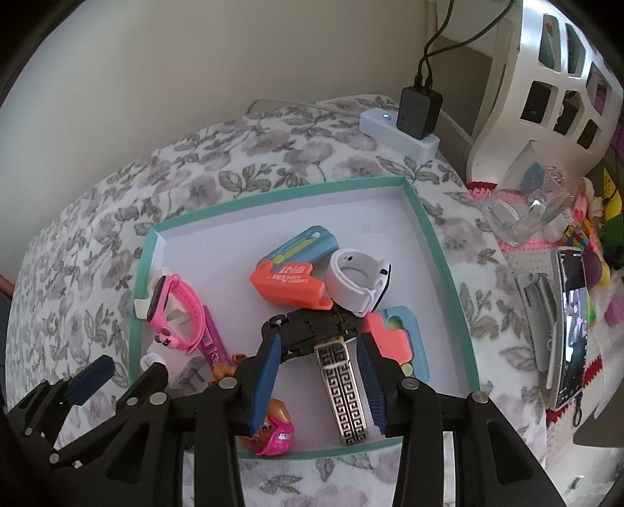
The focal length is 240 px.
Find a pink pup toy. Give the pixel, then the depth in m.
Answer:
[273,429], 0.137 m

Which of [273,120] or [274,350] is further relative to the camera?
[273,120]

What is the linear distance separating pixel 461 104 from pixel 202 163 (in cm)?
46.2

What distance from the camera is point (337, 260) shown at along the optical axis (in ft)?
0.608

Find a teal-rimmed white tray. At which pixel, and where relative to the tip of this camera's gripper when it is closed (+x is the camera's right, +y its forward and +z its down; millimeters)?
(445, 273), offset (108, 54, -38)

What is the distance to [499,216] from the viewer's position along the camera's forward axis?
0.234m

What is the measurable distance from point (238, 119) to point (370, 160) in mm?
276

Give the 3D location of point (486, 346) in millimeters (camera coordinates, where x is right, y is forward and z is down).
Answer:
(156, 173, 66)

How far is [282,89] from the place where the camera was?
1.193 ft

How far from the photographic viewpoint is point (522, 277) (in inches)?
7.89

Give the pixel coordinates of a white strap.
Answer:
(355,280)

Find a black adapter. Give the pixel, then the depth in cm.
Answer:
(419, 111), 22.1 cm

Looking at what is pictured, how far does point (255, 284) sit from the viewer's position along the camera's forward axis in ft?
0.619

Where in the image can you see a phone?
(571, 323)

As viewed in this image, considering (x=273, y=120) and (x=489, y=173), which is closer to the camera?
(x=489, y=173)

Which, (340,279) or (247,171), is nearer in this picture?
(340,279)

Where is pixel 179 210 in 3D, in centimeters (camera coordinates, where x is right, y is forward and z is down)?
(-18.4, 27.7, -8.7)

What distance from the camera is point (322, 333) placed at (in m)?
0.170

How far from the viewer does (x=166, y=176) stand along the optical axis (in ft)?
1.045

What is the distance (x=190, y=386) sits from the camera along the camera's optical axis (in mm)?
173

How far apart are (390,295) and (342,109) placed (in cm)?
34.8

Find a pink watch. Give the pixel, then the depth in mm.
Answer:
[176,308], 188 mm

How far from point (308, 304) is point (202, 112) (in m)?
0.462
